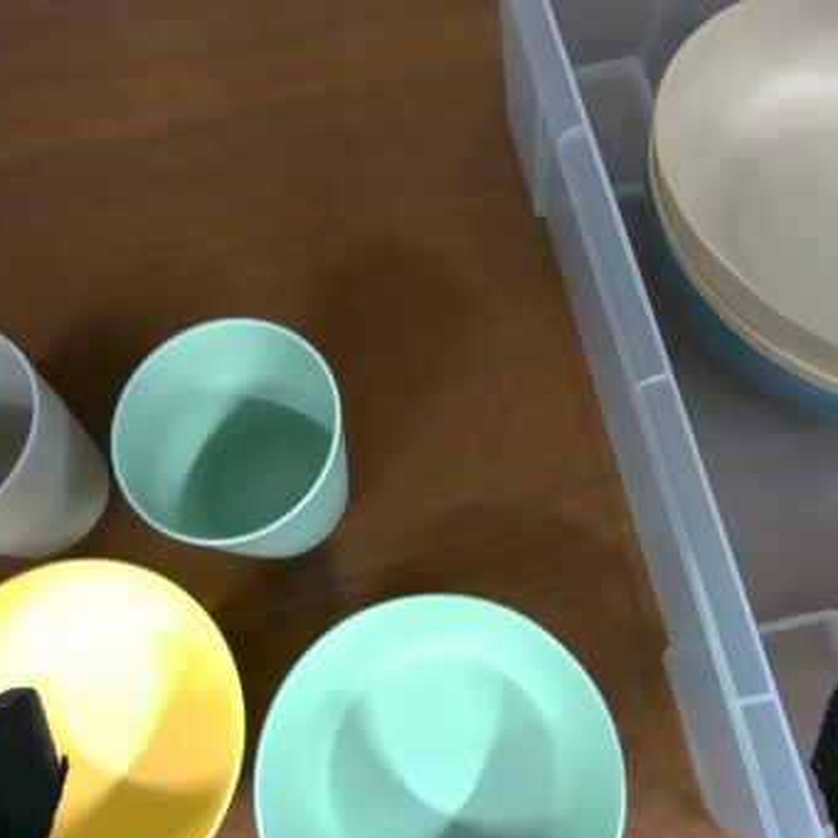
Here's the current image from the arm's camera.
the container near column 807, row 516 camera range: 33 cm
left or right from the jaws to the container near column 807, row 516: right
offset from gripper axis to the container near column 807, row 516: right 15 cm, down 10 cm
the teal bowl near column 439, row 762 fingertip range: 22 cm
